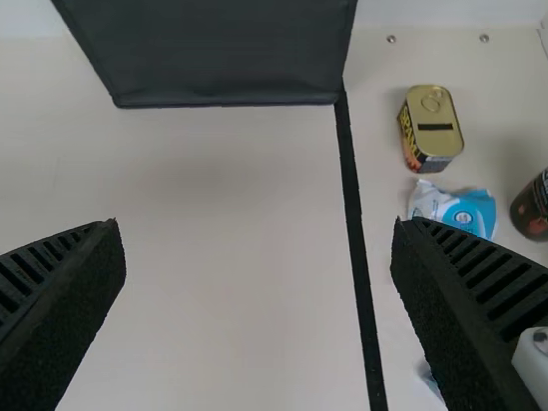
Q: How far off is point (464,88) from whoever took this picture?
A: That's 52.7 cm.
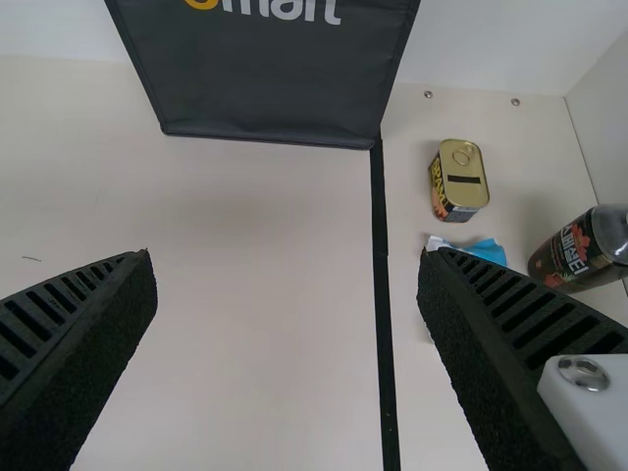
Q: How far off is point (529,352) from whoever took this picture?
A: That's 7.1 cm.
